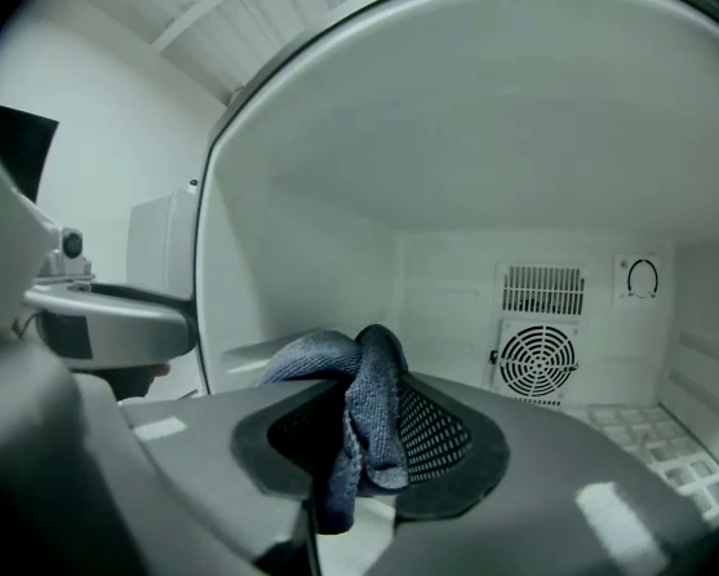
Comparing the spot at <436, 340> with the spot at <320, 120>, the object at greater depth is the spot at <436, 340>.
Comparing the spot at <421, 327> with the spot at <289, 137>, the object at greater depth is the spot at <421, 327>.
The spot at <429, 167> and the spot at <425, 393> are 10.4 centimeters apart.
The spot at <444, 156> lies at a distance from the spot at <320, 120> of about 5.3 centimeters.
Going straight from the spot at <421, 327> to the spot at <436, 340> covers 2.4 centimeters.
